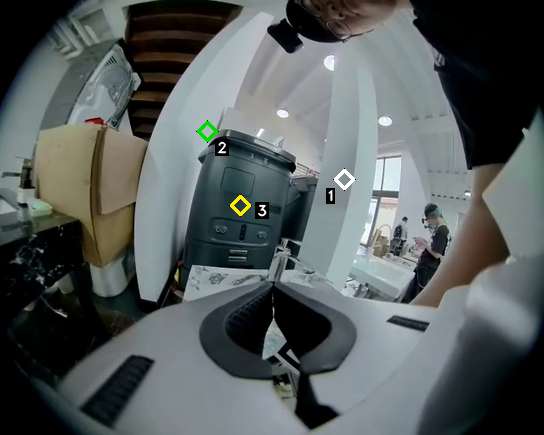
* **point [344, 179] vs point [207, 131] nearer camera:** point [344, 179]
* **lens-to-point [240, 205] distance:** 63.6 cm
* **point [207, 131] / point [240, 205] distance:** 91.5 cm
